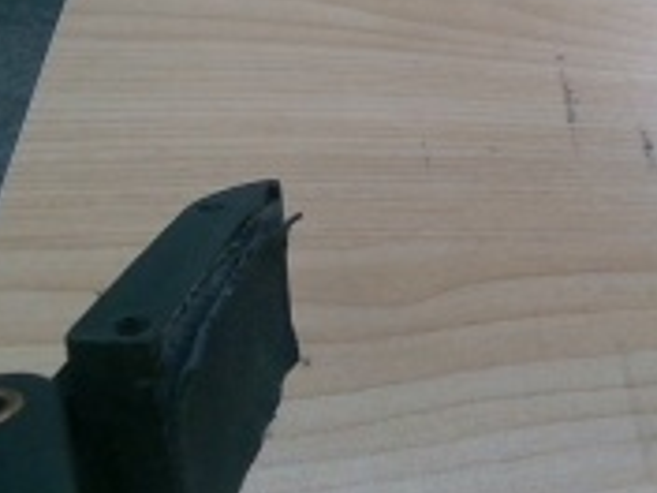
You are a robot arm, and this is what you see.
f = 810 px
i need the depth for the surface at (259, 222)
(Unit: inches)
3.6 inches

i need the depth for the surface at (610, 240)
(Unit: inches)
8.0 inches

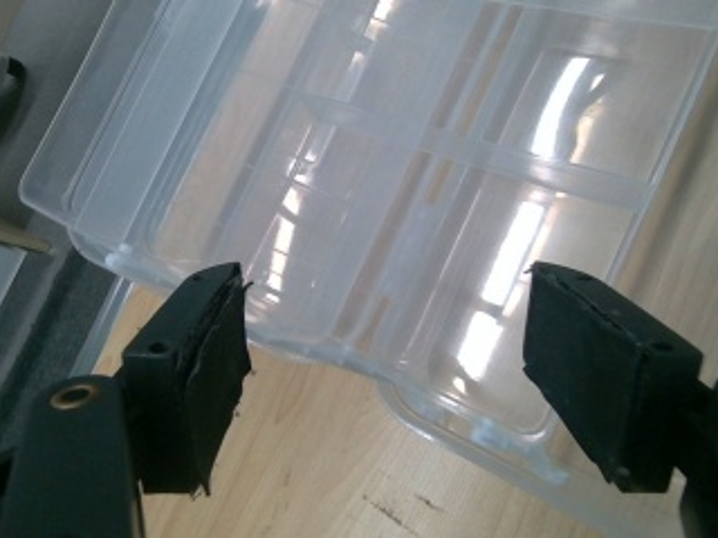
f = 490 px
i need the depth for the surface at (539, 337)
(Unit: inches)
4.0 inches

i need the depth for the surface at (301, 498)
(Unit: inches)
13.2 inches

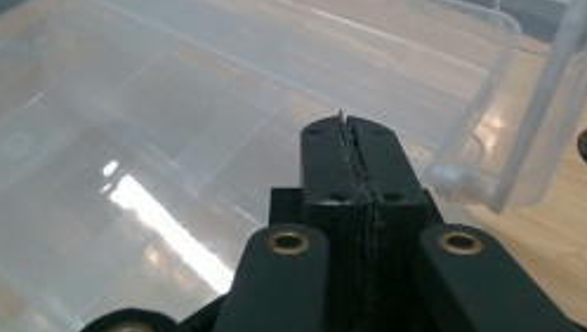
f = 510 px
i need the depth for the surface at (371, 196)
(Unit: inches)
3.4 inches

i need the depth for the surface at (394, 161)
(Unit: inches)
4.0 inches

